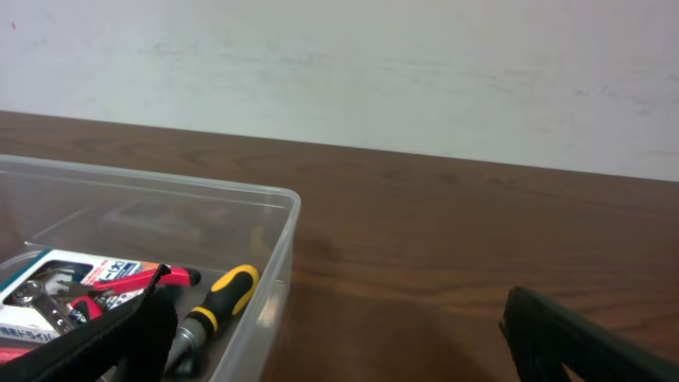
[request] Give me the side offset to the yellow-and-black screwdriver, measured from the fingertips.
[reply] My estimate is 0.086 meters to the left.
[request] The yellow-and-black screwdriver — depth?
[reply] Approximately 0.280 meters.
